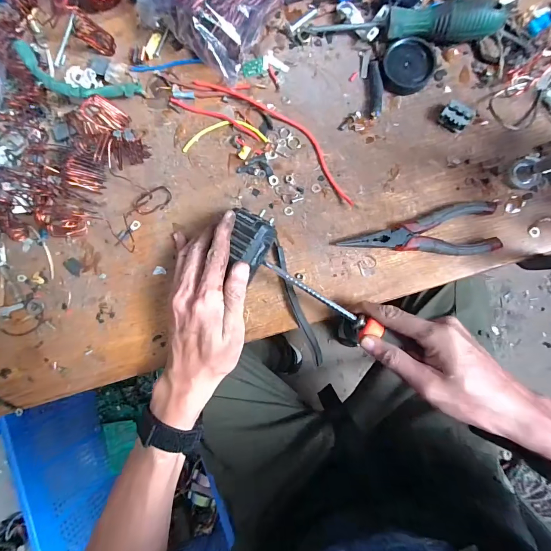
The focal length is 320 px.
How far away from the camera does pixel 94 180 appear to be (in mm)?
354

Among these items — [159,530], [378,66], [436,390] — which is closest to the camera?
[436,390]

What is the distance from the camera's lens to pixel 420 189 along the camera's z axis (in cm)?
33.6

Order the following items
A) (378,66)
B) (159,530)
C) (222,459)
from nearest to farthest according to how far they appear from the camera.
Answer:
(159,530), (378,66), (222,459)

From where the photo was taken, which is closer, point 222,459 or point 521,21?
point 521,21

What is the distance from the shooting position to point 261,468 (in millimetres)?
465

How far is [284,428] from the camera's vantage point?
19.19 inches

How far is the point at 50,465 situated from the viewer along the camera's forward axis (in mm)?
787

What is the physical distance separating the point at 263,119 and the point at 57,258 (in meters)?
0.282

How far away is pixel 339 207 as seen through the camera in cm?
34.1

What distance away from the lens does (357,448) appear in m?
0.461

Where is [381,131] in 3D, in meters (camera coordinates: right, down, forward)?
(0.113, -0.154, 0.339)

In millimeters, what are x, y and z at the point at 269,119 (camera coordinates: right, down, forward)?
(-7, -169, 344)

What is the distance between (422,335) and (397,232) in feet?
0.354

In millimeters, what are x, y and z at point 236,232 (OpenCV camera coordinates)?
(-37, -41, 302)

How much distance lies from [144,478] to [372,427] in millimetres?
324

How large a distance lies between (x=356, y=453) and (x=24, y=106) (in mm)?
605

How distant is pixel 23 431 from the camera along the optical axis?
75.5cm

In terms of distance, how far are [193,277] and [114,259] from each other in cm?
12.2

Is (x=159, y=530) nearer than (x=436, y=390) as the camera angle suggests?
No

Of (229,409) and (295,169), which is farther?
(229,409)

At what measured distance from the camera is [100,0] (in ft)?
1.182

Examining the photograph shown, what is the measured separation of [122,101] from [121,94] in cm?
1.6
